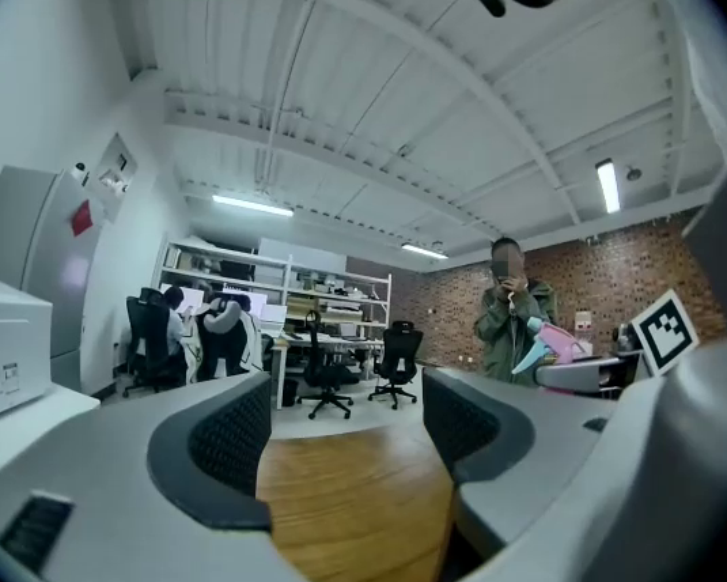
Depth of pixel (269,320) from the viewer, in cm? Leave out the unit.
236.7
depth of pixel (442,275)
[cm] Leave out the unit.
485.1
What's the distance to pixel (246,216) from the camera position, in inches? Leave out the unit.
121.7
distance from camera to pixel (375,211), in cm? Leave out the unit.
318.1
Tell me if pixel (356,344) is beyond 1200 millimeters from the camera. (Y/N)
Y
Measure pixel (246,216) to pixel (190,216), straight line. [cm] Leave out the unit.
101.2
